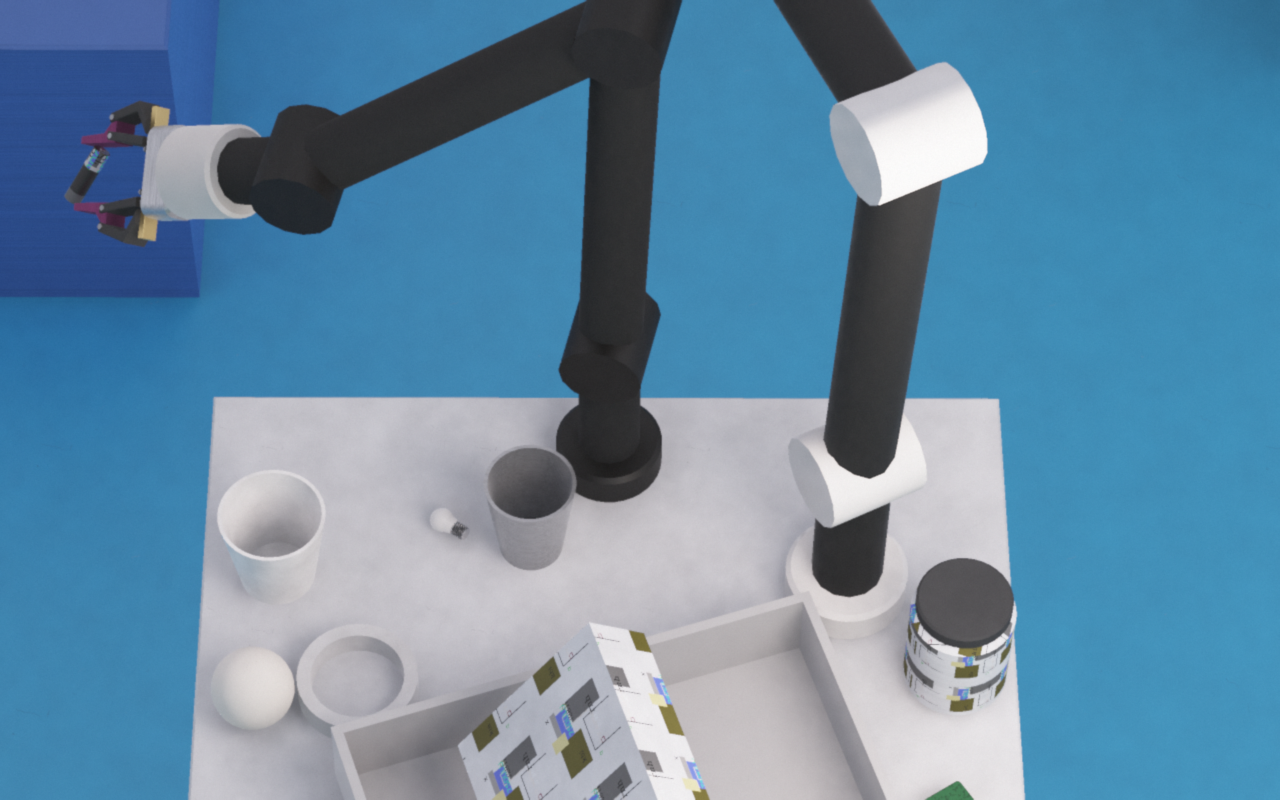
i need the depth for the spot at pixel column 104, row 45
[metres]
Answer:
about 4.27 m
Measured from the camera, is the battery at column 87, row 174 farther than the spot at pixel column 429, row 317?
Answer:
nope
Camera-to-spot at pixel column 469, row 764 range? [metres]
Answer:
about 3.26 m
